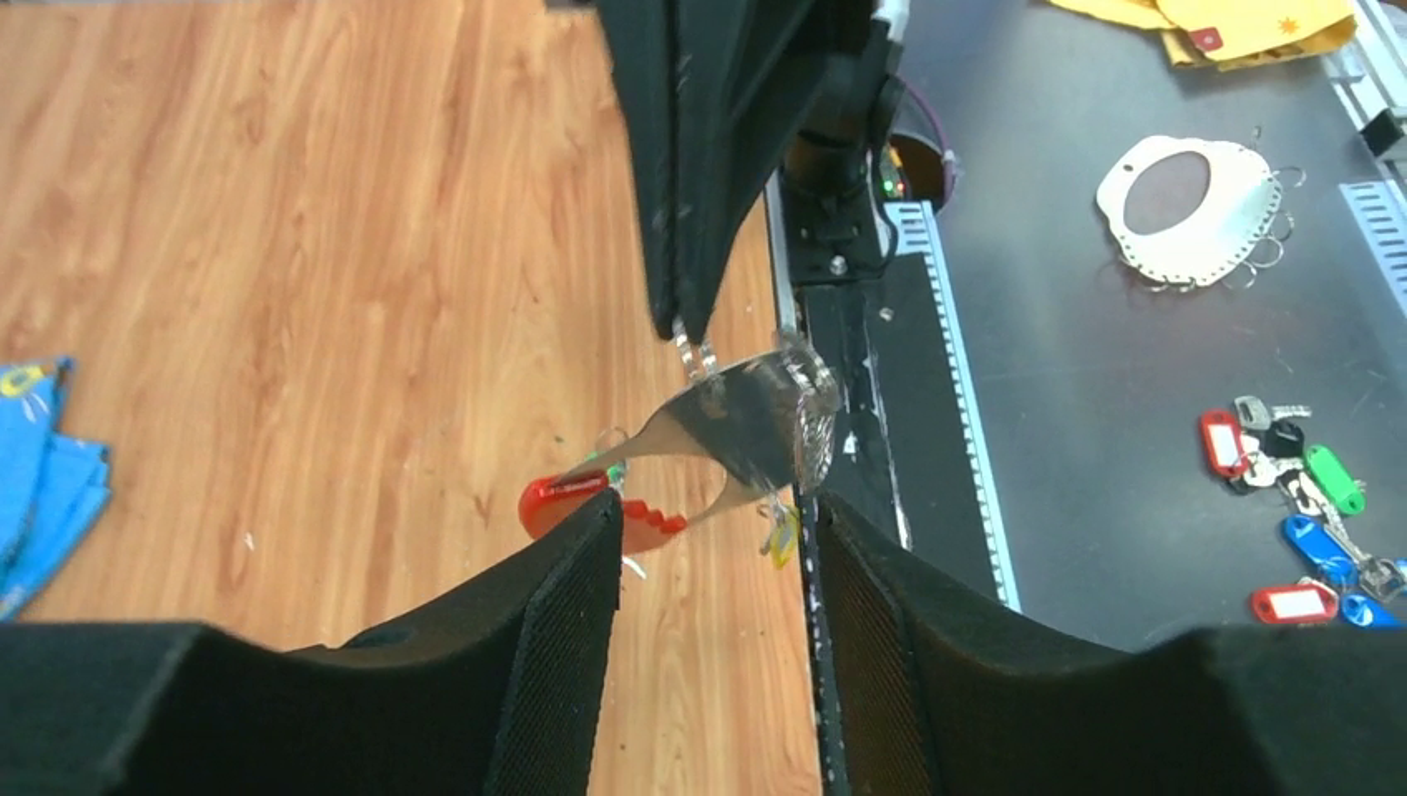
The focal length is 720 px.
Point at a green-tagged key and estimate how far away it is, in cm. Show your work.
Pixel: (1331, 476)
Opposite edges: (1311, 448), (1358, 512)
Apparent span = sqrt((1358 - 1311)^2 + (512 - 448)^2) = 79 px
Actual span ≈ 4.9 cm
Depth = focal length * actual span / apparent span = 720 * 4.9 / 79 = 44.7 cm
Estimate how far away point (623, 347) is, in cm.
51.5
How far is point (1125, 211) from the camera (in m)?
0.56
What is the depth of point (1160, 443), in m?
0.48
